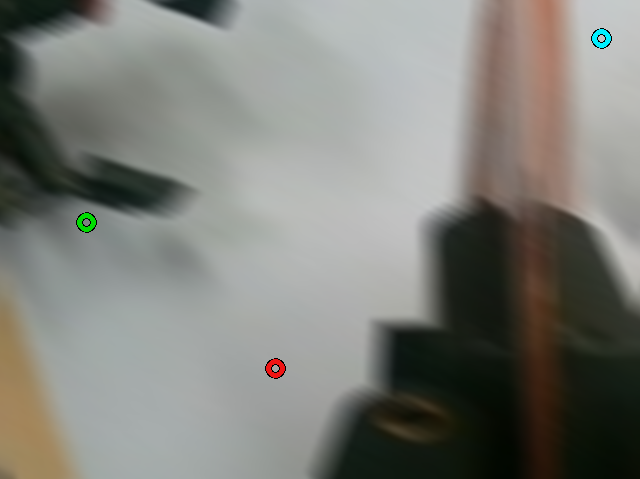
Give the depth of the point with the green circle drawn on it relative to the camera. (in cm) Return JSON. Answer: {"value_cm": 42.4}
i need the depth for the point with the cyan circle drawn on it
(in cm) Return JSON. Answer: {"value_cm": 39.7}
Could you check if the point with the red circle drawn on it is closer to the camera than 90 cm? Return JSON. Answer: {"value": true}
